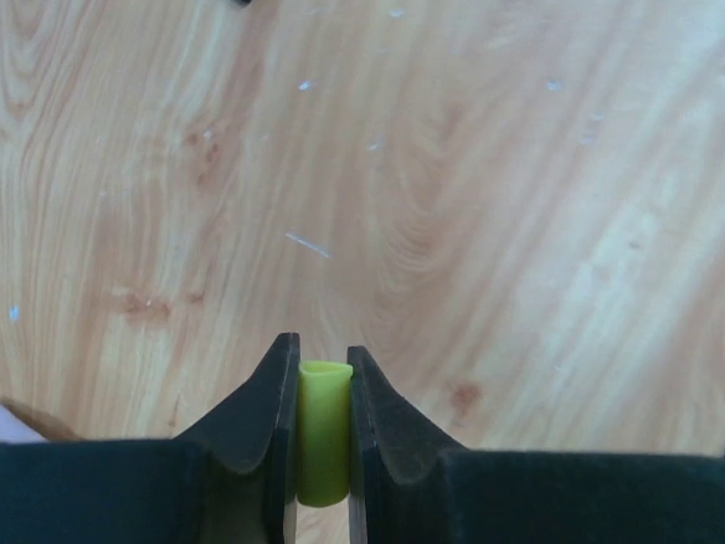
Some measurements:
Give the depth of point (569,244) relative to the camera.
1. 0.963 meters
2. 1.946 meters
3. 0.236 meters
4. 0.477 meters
3.

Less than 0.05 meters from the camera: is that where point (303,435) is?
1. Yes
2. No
2.

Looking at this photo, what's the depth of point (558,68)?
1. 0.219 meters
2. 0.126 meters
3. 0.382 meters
1.

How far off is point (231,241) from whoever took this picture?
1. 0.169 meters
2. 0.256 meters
2.

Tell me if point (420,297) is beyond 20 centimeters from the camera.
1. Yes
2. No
1.

